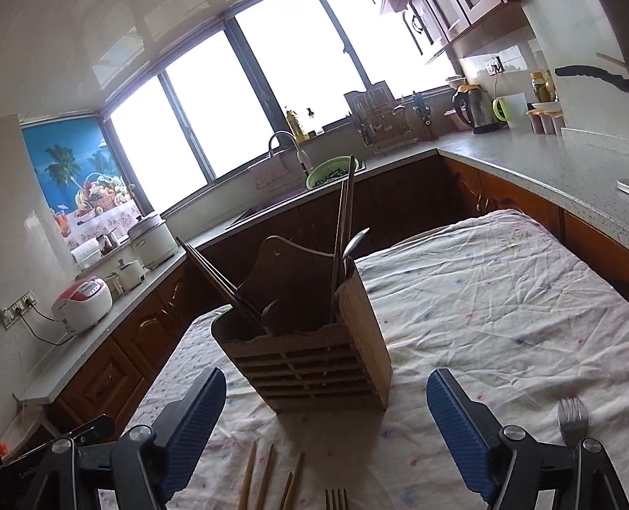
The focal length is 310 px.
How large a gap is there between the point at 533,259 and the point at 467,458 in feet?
1.357

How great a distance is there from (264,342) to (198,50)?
8.144 feet

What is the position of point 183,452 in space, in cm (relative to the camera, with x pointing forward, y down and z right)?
(7.0, 5.6, -3.9)

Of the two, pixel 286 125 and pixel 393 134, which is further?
pixel 286 125

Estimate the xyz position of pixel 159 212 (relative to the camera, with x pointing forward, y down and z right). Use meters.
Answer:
(2.406, -0.400, -1.339)

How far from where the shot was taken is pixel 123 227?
2082mm

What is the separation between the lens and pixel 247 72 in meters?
1.904

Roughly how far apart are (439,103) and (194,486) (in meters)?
1.989

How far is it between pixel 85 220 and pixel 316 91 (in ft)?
6.052

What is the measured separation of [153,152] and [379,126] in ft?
5.953

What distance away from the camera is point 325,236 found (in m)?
1.511

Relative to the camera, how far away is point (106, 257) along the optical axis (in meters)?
1.658

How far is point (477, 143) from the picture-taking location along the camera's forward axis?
103.0cm

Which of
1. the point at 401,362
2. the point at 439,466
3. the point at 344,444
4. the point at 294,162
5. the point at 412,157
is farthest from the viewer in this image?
the point at 294,162

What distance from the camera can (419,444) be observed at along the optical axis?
22.0cm

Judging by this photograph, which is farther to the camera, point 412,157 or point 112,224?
point 112,224

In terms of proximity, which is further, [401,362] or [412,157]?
[412,157]

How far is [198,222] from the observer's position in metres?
2.214

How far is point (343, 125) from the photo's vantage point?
5.882 feet

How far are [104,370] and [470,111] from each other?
1.942 metres

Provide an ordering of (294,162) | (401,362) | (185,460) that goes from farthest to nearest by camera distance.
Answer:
(294,162), (401,362), (185,460)

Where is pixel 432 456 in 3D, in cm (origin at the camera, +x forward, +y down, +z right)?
(20.4, 16.8, 10.0)

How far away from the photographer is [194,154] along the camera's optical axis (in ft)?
7.158
